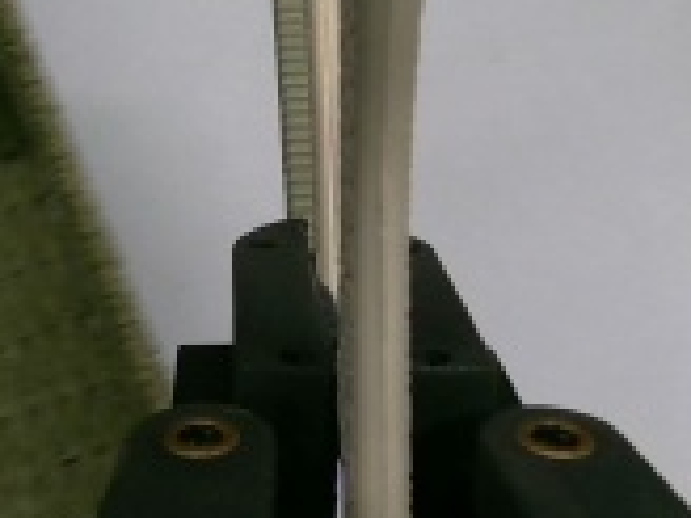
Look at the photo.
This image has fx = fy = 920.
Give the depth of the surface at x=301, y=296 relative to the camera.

10.3 cm

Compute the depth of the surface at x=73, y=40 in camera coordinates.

39.7 cm

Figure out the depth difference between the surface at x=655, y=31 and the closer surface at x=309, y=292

33.4 cm

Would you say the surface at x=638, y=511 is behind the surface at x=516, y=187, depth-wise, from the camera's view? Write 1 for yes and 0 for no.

0

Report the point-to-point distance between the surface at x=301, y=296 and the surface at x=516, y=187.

29.9 cm

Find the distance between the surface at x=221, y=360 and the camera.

9.8 cm

